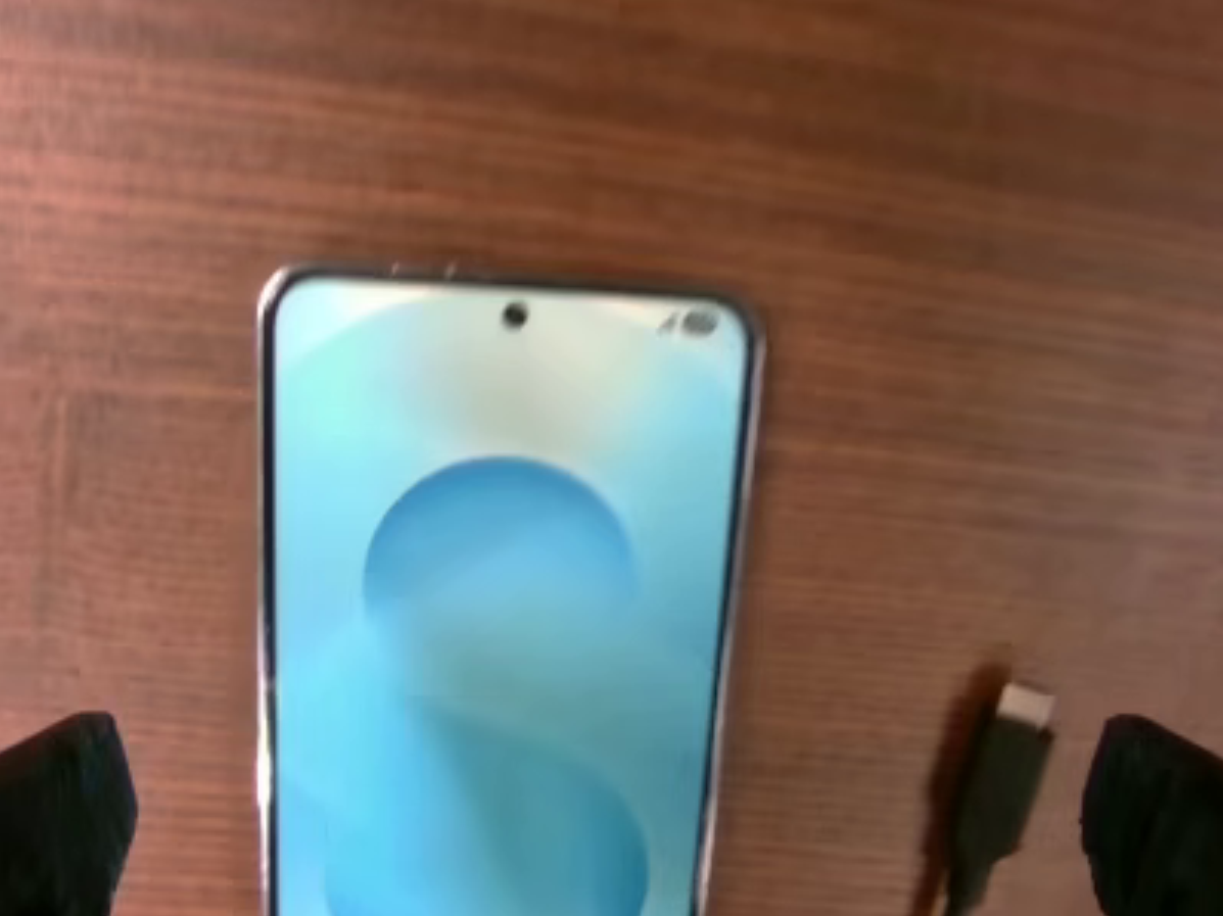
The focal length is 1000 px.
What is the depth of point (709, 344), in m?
0.140
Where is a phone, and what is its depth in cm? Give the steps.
Location: (513, 418)
Opposite edges: (262, 617), (731, 617)
Size in the image = 731 - 262 = 469 px
Actual size: about 7.0 cm
Distance = focal length * actual size / size in the image = 1000 * 7.0 / 469 = 14.9 cm
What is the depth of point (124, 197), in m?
0.137
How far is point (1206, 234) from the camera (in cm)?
15.4
